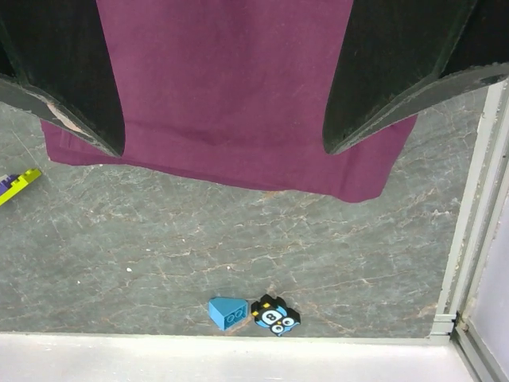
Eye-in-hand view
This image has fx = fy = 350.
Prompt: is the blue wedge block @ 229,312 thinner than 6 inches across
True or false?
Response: True.

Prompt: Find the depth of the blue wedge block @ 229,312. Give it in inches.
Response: Its depth is about 20.5 inches.

